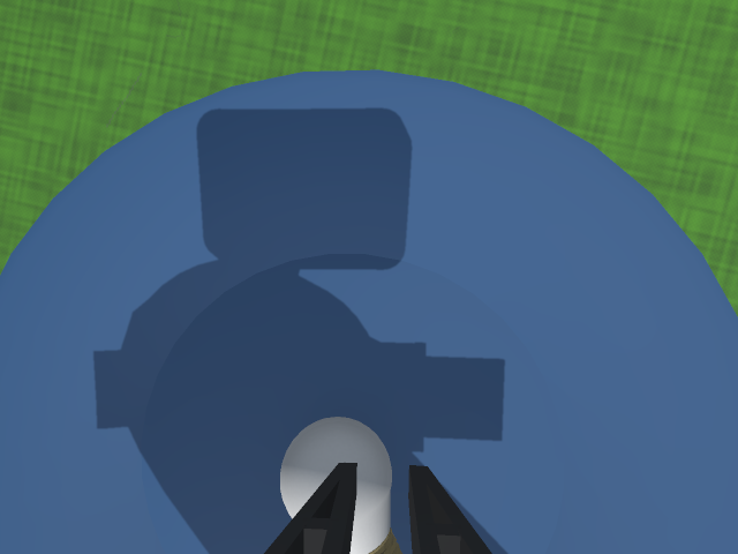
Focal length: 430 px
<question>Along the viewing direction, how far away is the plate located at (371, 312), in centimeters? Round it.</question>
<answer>14 centimeters</answer>
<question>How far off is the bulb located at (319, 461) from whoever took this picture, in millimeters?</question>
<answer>113 millimeters</answer>
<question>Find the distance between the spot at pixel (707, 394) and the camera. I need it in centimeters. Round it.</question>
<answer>12 centimeters</answer>
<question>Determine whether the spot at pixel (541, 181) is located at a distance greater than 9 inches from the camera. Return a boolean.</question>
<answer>false</answer>
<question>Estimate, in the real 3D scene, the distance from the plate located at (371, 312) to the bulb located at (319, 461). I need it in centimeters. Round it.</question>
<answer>5 centimeters</answer>
